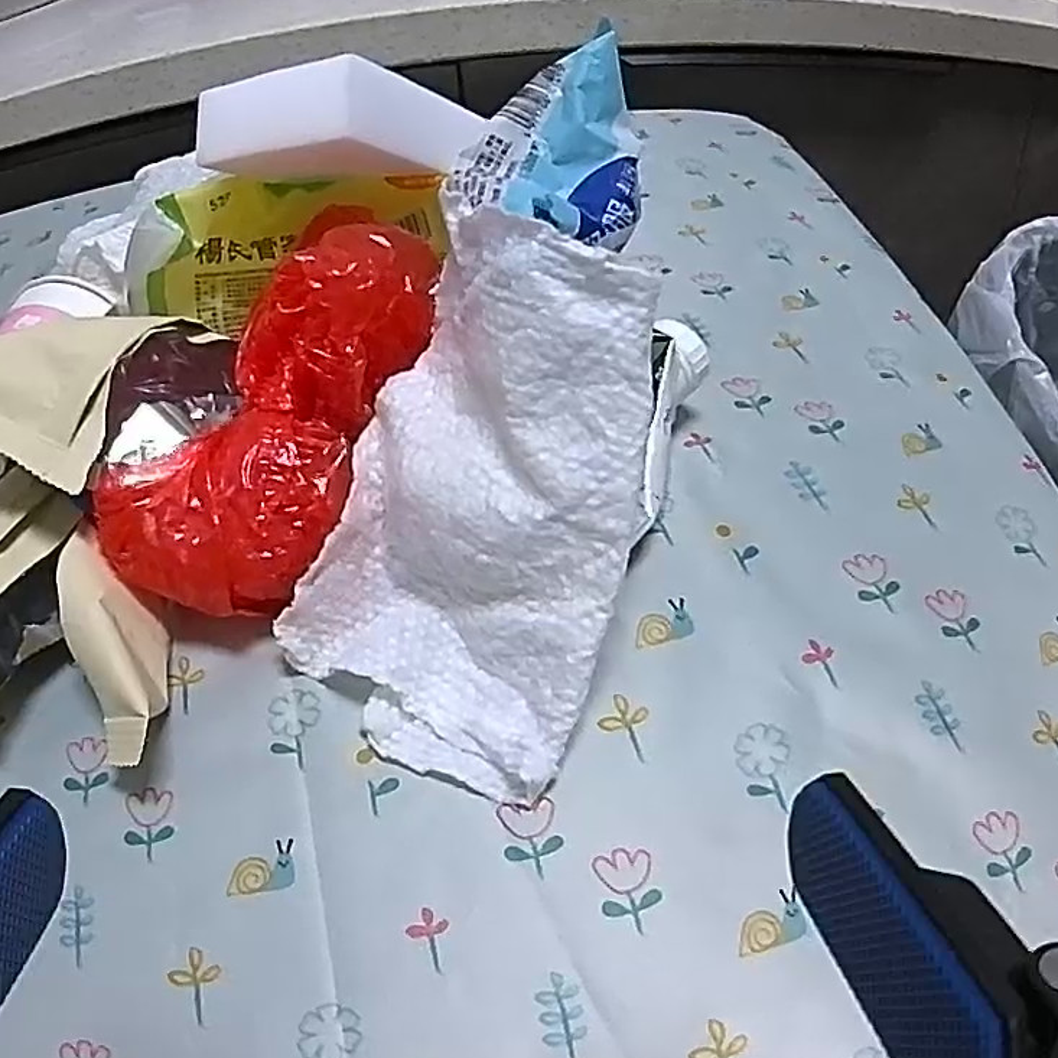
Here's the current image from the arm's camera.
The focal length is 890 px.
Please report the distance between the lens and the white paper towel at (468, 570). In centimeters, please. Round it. 25
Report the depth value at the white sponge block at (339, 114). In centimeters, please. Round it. 26
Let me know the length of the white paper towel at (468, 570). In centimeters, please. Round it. 15
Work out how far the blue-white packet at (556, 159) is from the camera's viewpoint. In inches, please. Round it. 11
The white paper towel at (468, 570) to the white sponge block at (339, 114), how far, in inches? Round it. 6
